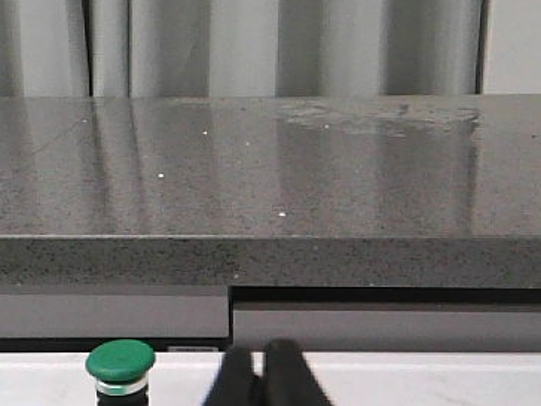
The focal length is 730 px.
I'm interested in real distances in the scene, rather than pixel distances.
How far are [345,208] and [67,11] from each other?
2.179ft

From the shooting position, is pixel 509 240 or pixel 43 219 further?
pixel 43 219

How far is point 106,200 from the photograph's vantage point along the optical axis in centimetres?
61.1

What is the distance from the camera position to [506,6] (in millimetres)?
1024

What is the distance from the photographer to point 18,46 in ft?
3.638

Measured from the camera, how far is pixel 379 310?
56.9cm

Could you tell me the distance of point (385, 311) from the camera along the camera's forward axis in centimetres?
56.8

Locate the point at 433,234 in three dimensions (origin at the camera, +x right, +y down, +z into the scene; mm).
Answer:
(117, 23, 532)

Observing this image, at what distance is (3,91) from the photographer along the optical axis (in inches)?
44.77

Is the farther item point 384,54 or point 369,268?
point 384,54

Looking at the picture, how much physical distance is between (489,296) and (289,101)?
54.5 cm

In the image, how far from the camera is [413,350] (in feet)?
1.867

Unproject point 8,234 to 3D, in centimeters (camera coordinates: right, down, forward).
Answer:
(-19.2, 2.3, 53.2)

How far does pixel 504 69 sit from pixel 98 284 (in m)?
0.732

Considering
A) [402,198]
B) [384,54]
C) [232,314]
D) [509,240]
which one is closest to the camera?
[509,240]

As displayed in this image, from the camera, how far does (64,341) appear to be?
0.569 m

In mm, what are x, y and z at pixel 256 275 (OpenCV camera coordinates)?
(-10, 53, 537)

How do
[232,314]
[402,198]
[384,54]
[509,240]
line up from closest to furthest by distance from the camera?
[509,240], [232,314], [402,198], [384,54]

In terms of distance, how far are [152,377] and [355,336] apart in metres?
0.158

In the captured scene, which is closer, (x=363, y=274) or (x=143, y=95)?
(x=363, y=274)

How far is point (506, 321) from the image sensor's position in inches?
22.10

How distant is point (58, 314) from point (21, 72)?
2.183ft

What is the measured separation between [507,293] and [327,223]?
5.65 inches
